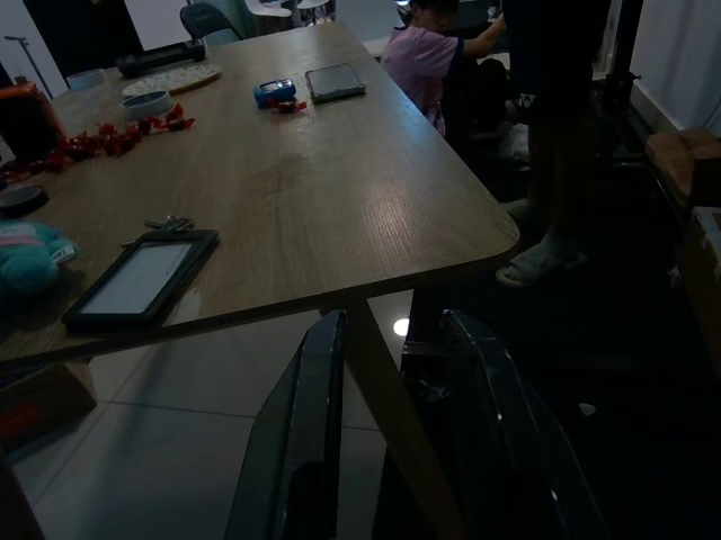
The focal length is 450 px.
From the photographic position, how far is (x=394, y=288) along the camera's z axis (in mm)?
273

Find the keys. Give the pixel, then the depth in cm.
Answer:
(169,224), 36.9 cm

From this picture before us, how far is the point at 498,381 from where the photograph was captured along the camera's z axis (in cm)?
7.9

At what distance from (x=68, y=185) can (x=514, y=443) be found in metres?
0.575

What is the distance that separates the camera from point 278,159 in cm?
45.9

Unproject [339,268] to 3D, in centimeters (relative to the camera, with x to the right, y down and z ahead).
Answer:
(-1.5, -0.3, 28.8)

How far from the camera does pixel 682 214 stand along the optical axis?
48.72 inches

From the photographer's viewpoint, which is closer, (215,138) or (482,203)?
(482,203)

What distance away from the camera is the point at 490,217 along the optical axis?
302mm

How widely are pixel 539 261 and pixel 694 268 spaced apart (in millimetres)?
387

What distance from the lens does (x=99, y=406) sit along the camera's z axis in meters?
1.232

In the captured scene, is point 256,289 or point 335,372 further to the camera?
point 256,289

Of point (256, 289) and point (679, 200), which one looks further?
point (679, 200)

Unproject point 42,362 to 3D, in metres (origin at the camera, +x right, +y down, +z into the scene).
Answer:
(-0.194, 0.054, 0.272)

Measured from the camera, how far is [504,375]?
80mm

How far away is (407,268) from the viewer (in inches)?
10.82

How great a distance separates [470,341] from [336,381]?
28 millimetres

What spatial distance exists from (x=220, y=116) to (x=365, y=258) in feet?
1.405
